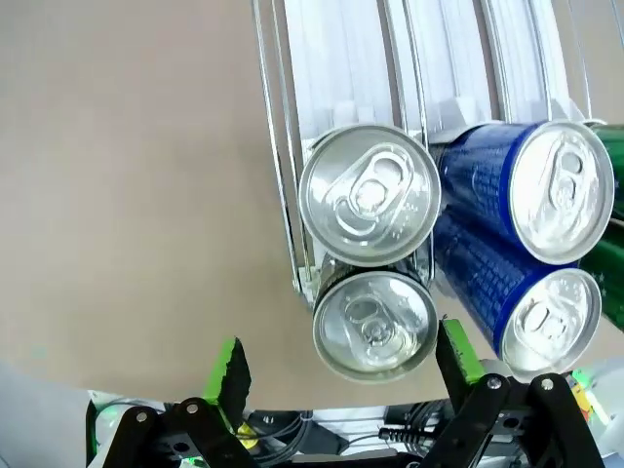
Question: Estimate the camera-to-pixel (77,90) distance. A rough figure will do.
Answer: 24cm

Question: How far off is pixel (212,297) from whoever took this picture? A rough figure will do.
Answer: 28cm

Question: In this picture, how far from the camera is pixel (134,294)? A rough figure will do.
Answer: 29cm

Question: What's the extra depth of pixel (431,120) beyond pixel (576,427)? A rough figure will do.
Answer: 16cm

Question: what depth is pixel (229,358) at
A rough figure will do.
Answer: 13cm

